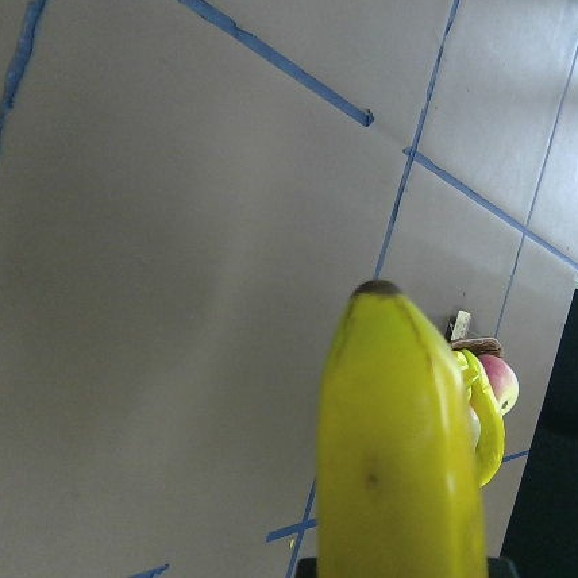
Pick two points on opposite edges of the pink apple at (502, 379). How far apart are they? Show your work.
True size: about 7.1 cm
Endpoints: (493, 356), (513, 405)
Size in pixels = sqrt((513 - 493)^2 + (405 - 356)^2) = 53 px
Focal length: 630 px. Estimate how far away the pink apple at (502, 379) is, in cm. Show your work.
Distance = focal length * true size / size in pixels = 630 * 7.1 / 53 = 84.4 cm
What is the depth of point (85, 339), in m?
0.382
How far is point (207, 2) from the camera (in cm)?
39.9
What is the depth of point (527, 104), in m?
0.881
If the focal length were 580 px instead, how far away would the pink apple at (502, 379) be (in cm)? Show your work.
Distance = focal length * true size / size in pixels = 580 * 7.1 / 53 = 77.7 cm
